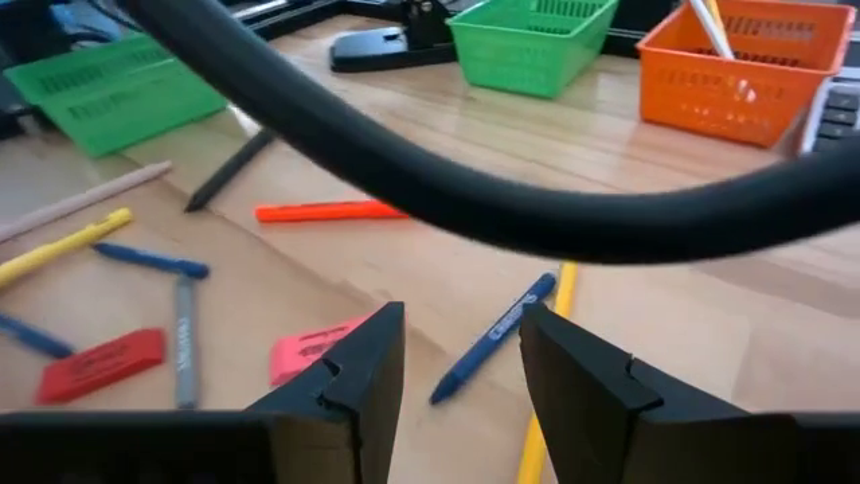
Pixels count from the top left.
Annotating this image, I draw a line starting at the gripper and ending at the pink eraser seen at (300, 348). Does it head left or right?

Left

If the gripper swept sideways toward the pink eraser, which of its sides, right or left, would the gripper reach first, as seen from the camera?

Right

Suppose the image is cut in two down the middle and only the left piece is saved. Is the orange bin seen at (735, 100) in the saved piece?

No

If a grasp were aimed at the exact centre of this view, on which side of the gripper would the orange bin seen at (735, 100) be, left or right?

Right

